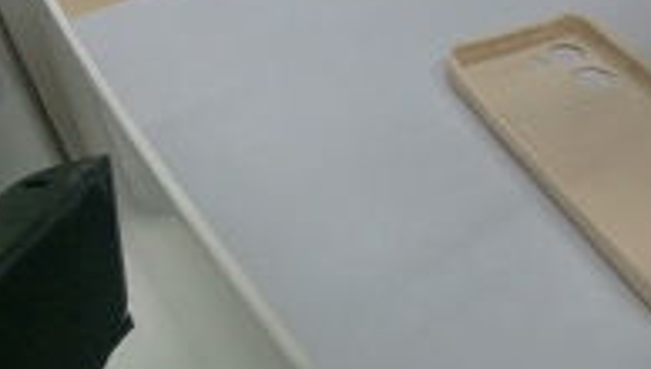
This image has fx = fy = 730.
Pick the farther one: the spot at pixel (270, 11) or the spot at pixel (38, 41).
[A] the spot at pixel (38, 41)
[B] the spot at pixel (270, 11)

[B]

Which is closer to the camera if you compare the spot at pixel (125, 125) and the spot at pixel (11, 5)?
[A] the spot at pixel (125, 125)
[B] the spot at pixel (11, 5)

[A]

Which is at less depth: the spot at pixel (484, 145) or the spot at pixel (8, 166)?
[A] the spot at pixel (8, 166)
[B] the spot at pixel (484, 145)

[A]

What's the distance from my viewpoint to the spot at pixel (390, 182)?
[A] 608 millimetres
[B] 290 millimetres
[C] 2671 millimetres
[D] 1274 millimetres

[B]

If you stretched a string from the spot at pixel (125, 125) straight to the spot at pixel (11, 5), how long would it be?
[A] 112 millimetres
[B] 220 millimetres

[A]

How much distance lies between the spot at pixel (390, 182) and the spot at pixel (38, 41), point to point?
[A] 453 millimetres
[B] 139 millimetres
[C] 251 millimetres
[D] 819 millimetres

[B]

